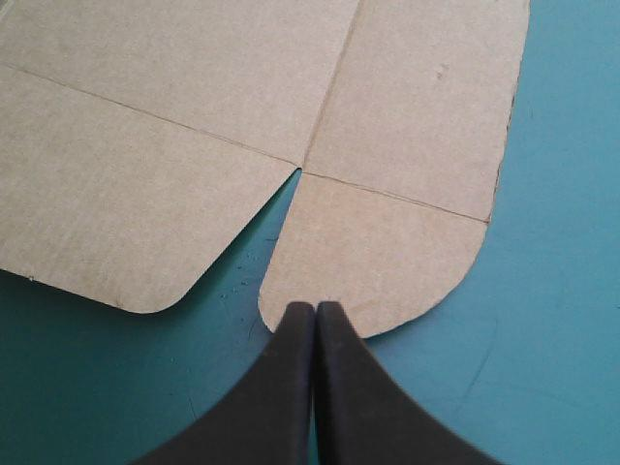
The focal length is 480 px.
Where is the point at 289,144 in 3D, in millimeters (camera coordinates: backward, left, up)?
(-216, 9, 30)

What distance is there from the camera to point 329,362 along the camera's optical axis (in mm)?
89

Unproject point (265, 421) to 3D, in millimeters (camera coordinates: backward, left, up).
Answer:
(-69, 6, -31)

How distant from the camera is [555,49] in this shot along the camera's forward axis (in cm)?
23.4

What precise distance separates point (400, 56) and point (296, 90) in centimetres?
5.4

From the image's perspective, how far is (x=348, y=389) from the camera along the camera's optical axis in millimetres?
79

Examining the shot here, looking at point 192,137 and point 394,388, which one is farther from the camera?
point 192,137

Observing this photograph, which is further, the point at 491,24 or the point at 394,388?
the point at 491,24

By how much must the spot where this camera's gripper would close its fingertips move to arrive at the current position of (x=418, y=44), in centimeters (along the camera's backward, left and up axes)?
(-11.5, -5.3, 11.4)

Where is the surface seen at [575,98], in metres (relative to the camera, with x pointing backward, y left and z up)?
(-0.223, -0.123, 0.051)

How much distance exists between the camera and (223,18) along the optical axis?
0.246 meters

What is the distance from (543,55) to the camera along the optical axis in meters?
0.233

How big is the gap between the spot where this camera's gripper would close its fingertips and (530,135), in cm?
15.0

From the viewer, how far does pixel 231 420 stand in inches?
2.74

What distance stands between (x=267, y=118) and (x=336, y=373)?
0.157 meters

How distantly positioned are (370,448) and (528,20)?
240 mm

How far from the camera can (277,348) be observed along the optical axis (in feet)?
0.307

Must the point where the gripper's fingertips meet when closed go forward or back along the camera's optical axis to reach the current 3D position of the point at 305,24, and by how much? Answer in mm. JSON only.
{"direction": "forward", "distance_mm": 122}

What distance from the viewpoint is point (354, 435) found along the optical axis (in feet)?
0.216

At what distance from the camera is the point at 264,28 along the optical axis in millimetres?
243

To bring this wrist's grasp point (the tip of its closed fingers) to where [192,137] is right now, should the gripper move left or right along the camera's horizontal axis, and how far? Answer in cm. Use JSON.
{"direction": "left", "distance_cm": 5.5}

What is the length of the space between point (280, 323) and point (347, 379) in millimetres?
25

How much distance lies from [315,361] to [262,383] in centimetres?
1.9

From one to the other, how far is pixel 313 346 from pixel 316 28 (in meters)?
0.189

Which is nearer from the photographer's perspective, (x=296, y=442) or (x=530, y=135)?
(x=296, y=442)
